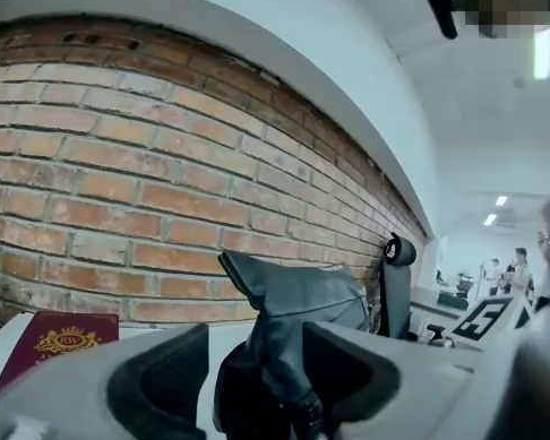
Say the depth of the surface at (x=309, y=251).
I'd say 53.3 cm.

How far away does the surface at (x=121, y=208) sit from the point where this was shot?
I'd say 24.8 cm.

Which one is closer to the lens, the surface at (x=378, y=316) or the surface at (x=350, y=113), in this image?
I'd say the surface at (x=350, y=113).

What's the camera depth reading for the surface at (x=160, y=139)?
Estimated at 29.0 cm.

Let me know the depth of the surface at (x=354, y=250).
I'd estimate 70.5 cm.

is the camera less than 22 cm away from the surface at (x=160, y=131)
No.

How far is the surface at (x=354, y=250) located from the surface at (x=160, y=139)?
76.7 cm

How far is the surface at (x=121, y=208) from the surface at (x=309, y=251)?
Best guess: 50.1 cm.

